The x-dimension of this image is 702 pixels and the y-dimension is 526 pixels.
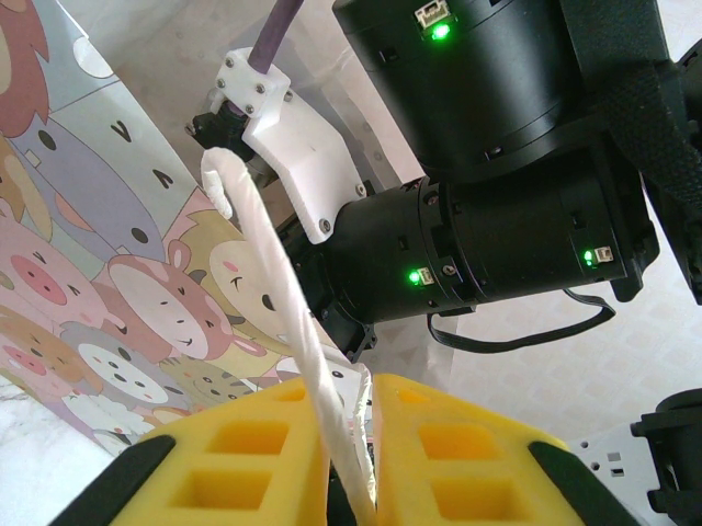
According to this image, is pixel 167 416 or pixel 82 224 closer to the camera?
pixel 82 224

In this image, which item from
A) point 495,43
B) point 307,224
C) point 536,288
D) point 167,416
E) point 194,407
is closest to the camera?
point 495,43

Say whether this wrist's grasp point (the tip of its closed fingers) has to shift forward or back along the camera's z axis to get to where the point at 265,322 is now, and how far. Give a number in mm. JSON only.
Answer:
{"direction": "forward", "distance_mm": 46}

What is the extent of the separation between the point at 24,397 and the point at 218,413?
0.302 m

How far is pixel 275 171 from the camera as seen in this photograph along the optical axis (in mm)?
166

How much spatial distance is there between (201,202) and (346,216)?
7.4 cm

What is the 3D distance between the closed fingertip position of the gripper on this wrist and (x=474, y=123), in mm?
75

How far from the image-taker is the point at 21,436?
28.2 centimetres

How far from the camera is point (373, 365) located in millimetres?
261

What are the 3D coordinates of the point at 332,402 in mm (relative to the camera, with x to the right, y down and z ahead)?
(-3, 24, 72)

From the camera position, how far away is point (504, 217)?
0.457 ft

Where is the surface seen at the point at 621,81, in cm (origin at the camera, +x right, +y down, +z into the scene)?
(6.6, -4.4, 10.3)

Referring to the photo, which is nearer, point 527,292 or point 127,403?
point 527,292

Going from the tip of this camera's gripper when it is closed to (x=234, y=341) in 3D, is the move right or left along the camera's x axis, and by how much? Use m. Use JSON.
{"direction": "left", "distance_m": 0.043}

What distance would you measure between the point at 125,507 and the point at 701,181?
137 mm

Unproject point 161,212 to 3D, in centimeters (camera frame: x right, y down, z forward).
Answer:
(-5.6, -1.5, 12.7)

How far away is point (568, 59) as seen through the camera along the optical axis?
107 mm

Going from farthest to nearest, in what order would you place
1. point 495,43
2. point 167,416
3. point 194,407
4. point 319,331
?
point 167,416 → point 194,407 → point 319,331 → point 495,43

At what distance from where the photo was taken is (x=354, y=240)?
17.2 centimetres

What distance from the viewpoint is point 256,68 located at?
0.163 m

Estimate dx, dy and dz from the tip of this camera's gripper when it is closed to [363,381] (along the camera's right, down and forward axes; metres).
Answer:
(0.003, 0.007, 0.034)

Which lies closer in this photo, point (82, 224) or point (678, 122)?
point (678, 122)

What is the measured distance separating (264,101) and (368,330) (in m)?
0.105

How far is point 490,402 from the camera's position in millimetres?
719

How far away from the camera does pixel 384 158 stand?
0.216 metres

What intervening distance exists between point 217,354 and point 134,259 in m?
0.047
